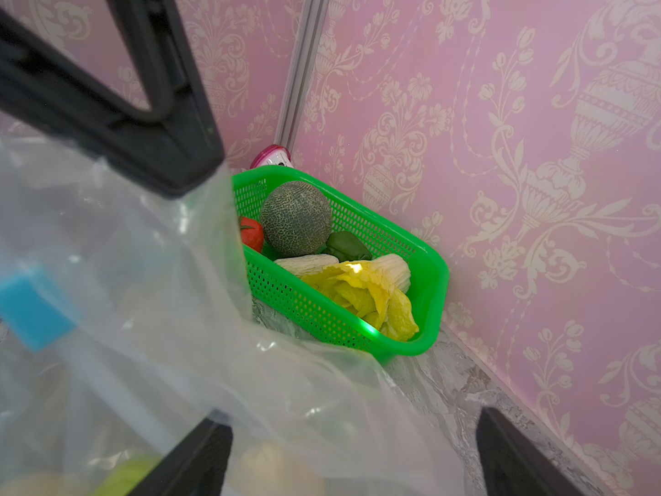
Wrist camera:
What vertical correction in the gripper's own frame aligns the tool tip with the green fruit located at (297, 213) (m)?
0.073 m down

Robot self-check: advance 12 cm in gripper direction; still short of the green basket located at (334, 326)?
yes

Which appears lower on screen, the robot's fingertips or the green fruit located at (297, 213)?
the robot's fingertips

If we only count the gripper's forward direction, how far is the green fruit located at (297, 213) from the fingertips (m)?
0.379 m

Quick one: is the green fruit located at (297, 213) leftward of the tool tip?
yes

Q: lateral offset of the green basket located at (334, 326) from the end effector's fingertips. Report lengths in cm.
2.4 cm to the left

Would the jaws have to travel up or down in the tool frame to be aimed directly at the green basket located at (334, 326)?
down

